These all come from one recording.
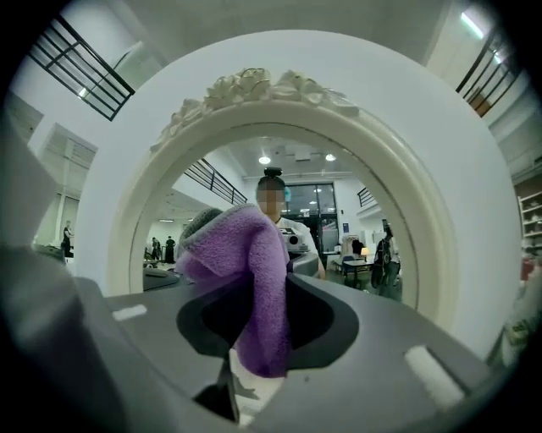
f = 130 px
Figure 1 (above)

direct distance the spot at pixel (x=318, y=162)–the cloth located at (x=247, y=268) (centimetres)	607
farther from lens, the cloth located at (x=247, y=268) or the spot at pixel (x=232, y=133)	spot at pixel (x=232, y=133)
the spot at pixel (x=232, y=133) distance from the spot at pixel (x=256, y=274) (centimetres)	20
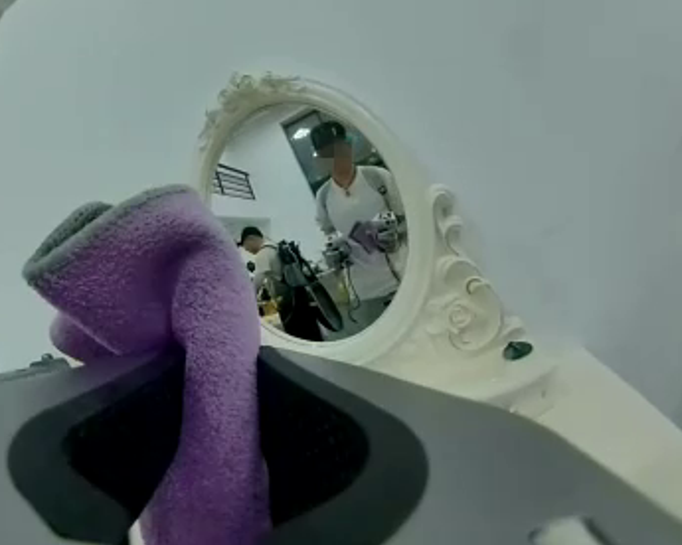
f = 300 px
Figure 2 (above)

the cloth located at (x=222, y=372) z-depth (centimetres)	7
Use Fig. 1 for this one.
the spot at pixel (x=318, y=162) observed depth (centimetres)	532
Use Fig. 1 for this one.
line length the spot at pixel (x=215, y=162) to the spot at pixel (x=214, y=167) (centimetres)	17
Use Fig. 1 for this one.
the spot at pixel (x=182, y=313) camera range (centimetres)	3
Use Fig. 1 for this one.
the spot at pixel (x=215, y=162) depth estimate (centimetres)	399
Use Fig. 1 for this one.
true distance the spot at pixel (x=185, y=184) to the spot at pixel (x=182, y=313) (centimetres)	351
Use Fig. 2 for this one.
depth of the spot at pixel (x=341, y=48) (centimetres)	57
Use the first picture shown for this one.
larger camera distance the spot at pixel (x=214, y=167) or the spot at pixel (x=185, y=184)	spot at pixel (x=214, y=167)
